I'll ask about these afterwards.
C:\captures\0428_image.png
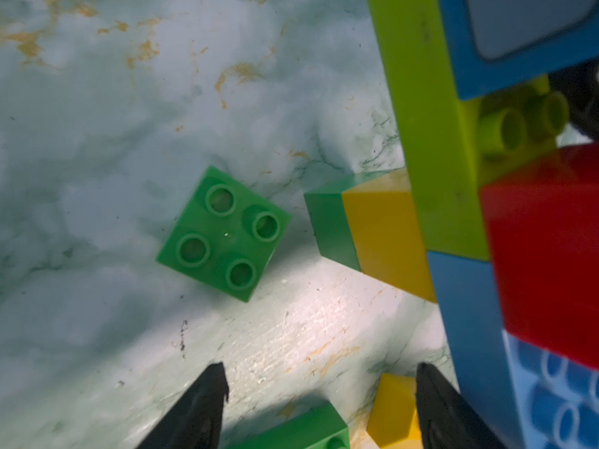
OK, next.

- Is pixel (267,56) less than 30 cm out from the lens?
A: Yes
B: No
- A
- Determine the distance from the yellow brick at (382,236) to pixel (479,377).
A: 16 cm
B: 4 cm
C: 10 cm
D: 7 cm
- B
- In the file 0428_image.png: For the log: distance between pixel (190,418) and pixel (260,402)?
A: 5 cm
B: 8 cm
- B
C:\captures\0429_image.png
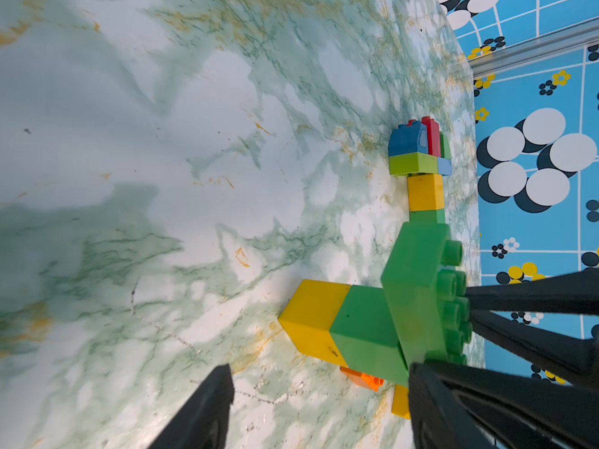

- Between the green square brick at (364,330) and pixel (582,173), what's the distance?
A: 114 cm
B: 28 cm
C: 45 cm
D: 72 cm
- D
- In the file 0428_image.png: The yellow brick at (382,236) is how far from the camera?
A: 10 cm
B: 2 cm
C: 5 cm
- A
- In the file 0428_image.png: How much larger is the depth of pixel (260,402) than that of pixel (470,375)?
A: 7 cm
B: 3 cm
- A
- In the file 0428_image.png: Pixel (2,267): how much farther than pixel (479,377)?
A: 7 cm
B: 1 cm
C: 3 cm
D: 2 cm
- C
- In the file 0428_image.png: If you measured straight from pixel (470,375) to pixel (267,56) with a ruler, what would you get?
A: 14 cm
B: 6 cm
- A
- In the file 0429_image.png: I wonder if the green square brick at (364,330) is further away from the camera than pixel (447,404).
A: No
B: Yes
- B
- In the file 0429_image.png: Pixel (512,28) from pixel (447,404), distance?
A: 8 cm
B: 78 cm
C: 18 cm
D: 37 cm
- B
